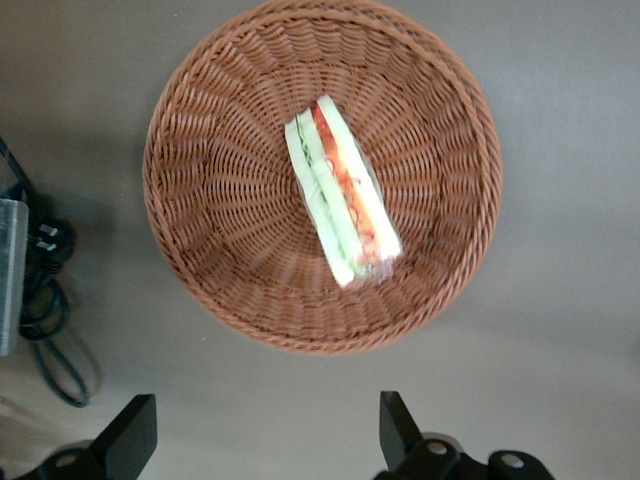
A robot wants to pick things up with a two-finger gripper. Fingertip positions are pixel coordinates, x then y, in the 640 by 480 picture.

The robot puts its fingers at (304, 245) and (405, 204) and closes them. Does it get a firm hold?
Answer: Yes

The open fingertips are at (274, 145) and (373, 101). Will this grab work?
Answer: No

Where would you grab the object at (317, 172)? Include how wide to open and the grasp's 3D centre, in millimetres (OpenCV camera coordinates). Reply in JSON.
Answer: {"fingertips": [[304, 236], [403, 212]], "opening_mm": 73, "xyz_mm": [22, -14, 278]}

